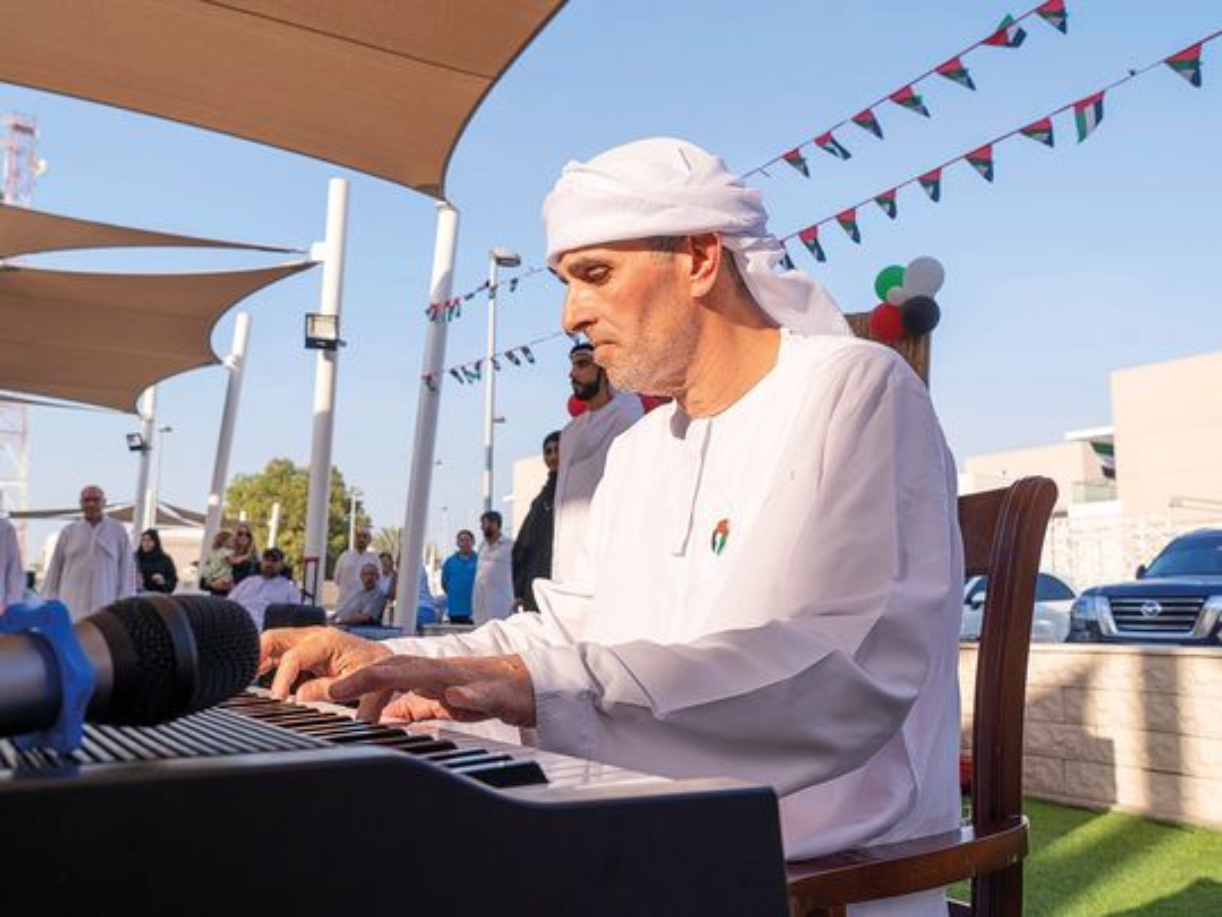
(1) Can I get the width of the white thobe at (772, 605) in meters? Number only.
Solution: 0.61
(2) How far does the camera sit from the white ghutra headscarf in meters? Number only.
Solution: 2.25
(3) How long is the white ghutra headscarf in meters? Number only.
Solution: 0.39
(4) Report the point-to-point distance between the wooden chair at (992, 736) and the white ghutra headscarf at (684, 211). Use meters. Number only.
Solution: 0.71
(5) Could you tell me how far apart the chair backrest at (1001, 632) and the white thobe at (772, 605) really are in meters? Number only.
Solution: 0.31
